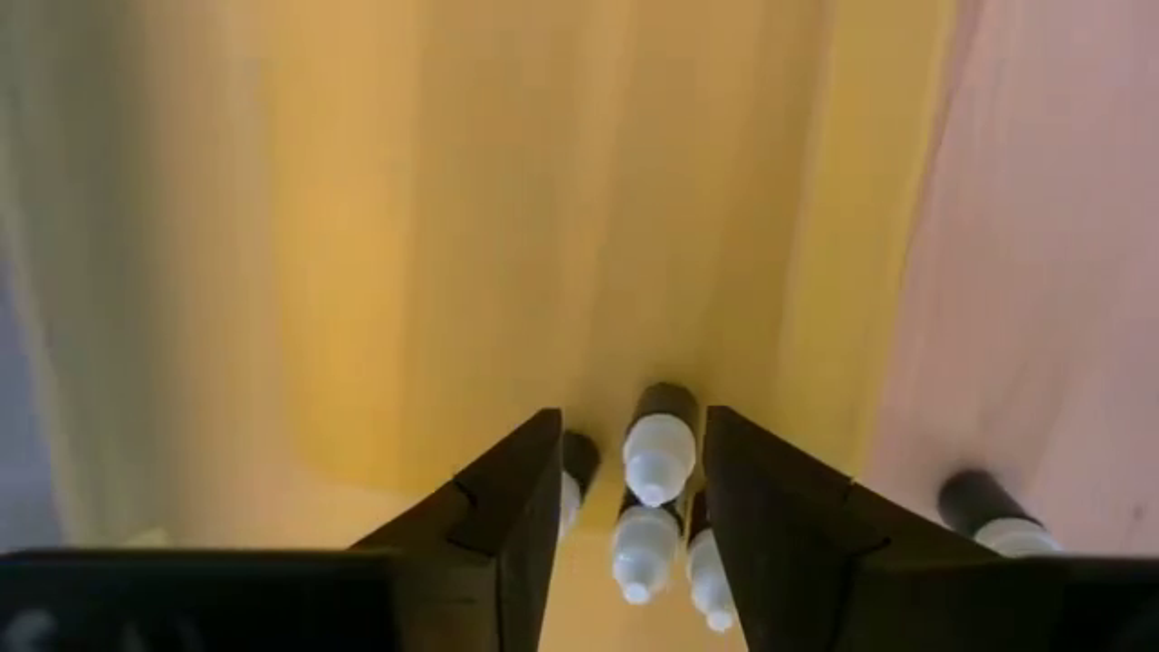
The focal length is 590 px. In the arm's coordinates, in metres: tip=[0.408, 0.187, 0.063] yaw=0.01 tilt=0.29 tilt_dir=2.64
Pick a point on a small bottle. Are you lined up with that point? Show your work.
Small bottle: at (661, 435)
Spot straight below the gripper: (678, 351)
Offset right in the picture ≈ 0.001 m
Offset up in the picture ≈ -0.012 m
Picture right, in the arm's axes = (cos(yaw), sin(yaw)) = (cos(0.01), sin(0.01)) = (1.000, 0.010)
Picture up, in the arm's axes = (-sin(yaw), cos(yaw)) = (-0.010, 1.000)
Move = offset right × picture right + offset up × picture up = 0.001 × (1.000, 0.010) + (-0.012) × (-0.010, 1.000) = (0.001, -0.012) m
New position = tip + move = (0.408, 0.187) + (0.001, -0.012) = (0.409, 0.175) m
Distance to move = √(0.001² + (-0.012)²) = 0.012 m
Lined up (within 0.02 m)? 0.012 < 0.02, so yes
